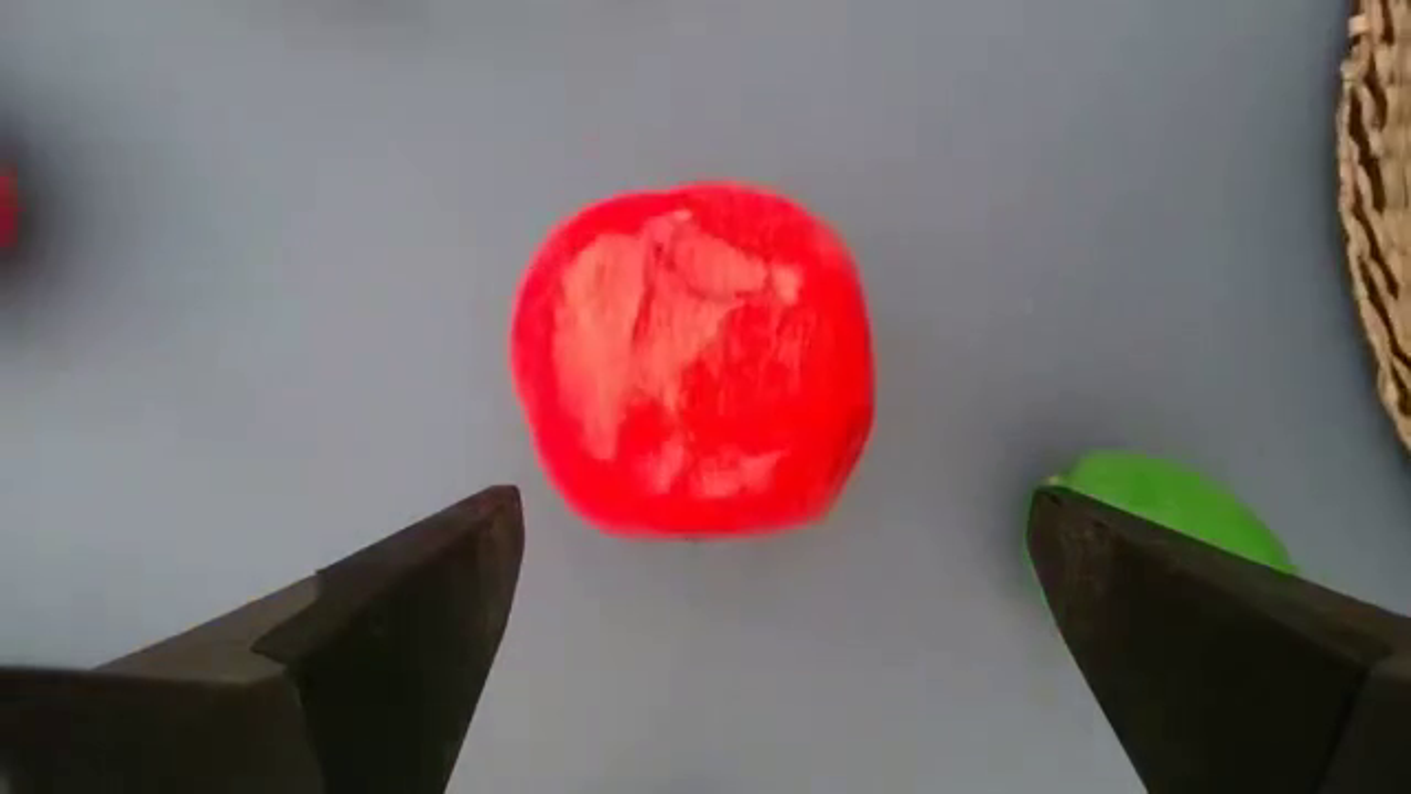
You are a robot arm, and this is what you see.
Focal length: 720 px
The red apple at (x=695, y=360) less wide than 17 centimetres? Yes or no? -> Yes.
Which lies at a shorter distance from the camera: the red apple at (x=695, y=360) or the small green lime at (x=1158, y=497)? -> red apple
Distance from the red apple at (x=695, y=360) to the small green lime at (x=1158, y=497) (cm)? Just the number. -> 11.5
